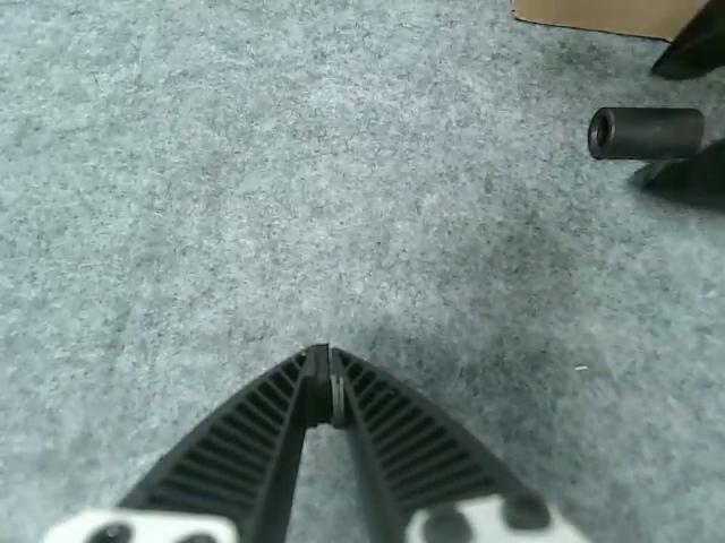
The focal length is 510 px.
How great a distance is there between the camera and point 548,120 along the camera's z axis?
0.20 metres

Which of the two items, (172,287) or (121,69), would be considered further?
(121,69)

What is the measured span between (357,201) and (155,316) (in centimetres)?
7.9

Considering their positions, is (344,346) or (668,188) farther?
(668,188)

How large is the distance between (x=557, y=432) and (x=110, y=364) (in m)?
0.14

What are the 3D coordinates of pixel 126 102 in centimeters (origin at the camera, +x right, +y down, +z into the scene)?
(-9.0, -6.5, 19.7)

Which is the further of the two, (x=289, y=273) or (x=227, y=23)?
(x=227, y=23)

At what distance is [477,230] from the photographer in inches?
7.14

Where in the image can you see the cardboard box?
(612,13)

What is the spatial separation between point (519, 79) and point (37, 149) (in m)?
0.19

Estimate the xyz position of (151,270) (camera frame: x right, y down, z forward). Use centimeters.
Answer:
(-7.1, 0.0, 17.3)

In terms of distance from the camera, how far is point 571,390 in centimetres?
16.3

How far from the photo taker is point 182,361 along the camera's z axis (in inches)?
6.40

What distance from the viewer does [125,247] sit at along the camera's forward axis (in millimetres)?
176

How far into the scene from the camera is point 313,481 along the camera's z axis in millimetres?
151

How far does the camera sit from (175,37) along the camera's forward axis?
0.21 metres

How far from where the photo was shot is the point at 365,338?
0.17 m

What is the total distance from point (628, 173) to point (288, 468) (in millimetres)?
164
